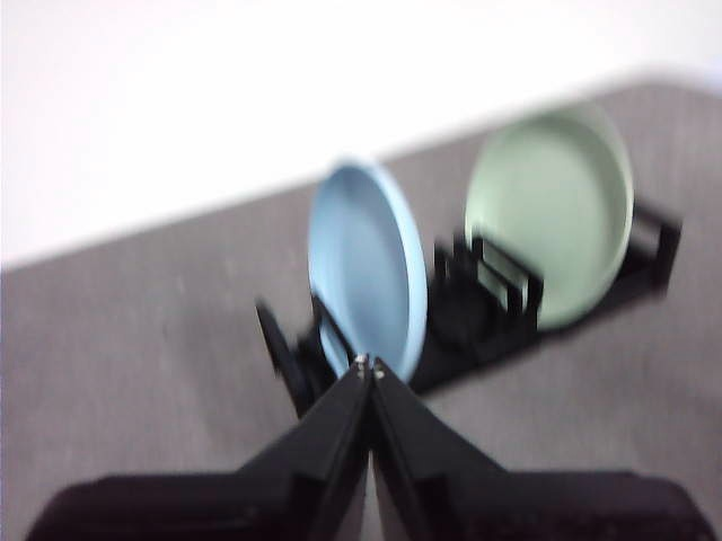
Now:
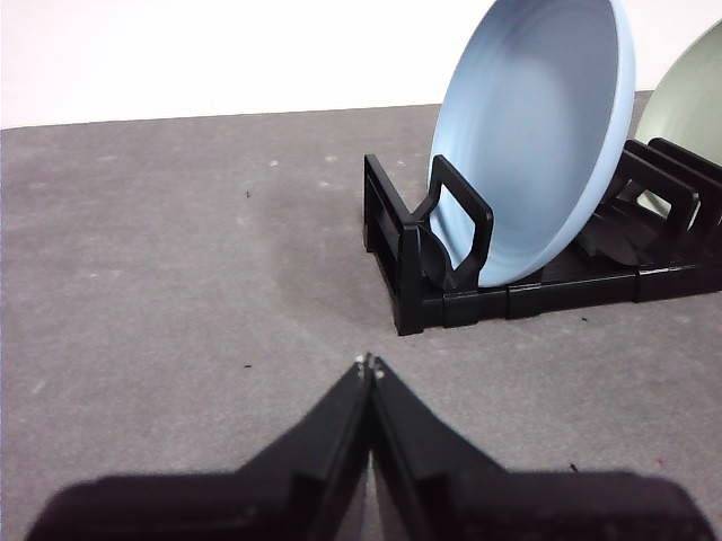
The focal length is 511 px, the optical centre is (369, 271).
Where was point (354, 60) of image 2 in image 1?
[235, 163]
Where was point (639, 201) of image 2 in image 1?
[480, 280]
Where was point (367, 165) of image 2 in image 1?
[259, 314]
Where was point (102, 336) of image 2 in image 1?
hidden
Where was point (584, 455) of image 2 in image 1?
hidden
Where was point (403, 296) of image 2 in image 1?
hidden
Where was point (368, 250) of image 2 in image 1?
[276, 373]
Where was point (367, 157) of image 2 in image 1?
[257, 307]
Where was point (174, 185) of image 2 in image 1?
[95, 336]
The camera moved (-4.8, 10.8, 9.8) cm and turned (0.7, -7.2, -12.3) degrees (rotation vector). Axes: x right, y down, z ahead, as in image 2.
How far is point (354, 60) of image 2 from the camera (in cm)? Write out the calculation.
In image 1: (235, 163)
Lens distortion: small
With the camera's turn undone = (235, 163) rotated by (-0.7, 7.2, 12.3) degrees = (326, 153)
Disparity in y = 153 − 60 = 93 px
Pixels from centre = 153 − 271 = -118 px
Depth = (focal length × move down − pixels from centre × move ahead) / disparity = (511 × 10.8 − (-118) × 9.8) / 93 = (5518.8 − (-1156.4)) / 93 = 6675.2 / 93 = 71.8 cm
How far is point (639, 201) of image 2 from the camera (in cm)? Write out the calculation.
In image 1: (480, 280)
Lens distortion: small
With the camera's turn undone = (480, 280) rotated by (-0.7, 7.2, 12.3) degrees = (544, 318)
Disparity in y = 318 − 201 = 117 px
Pixels from centre = 318 − 271 = 47 px
Depth = (focal length × move down − pixels from centre × move ahead) / disparity = (511 × 10.8 − 47 × 9.8) / 117 = (5518.8 − 460.6) / 117 = 5058.2 / 117 = 43.2 cm
